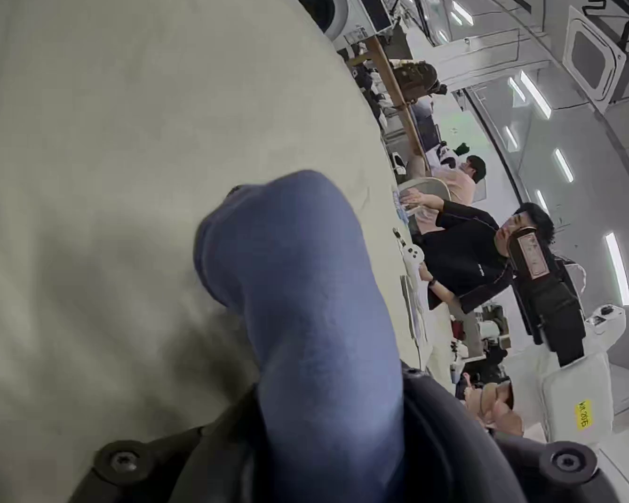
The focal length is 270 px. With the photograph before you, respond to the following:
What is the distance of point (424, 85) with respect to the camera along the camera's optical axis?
129.6cm

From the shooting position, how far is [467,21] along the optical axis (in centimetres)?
461.5

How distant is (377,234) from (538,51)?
801.9cm

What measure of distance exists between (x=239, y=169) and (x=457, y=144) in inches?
206.09

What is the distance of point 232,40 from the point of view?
23.3cm

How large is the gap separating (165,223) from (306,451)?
0.133 metres

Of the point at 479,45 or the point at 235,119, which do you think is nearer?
the point at 235,119

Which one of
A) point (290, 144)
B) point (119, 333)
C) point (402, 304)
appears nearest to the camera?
point (119, 333)

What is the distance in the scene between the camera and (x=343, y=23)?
0.944 meters

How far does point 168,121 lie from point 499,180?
7.701 metres

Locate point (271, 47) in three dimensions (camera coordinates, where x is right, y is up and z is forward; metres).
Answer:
(-0.073, 0.300, 0.321)

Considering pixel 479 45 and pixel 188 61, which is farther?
pixel 479 45

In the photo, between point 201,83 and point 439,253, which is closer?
point 201,83

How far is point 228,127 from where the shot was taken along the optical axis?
206mm

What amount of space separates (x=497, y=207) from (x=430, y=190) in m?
5.924

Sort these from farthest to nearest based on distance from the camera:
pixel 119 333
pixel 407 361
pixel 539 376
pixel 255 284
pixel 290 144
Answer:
pixel 407 361 > pixel 290 144 > pixel 539 376 > pixel 119 333 > pixel 255 284

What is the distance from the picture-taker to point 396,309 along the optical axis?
0.532 meters

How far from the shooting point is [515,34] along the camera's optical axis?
375.7cm

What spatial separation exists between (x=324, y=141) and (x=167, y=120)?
0.986ft

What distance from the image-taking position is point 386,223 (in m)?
0.646

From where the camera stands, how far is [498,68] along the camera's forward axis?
15.145 ft

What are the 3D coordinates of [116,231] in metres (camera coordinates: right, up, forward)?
(-0.098, 0.009, 0.110)

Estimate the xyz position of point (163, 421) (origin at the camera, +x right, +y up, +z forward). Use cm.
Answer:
(-7.5, -8.2, 10.1)
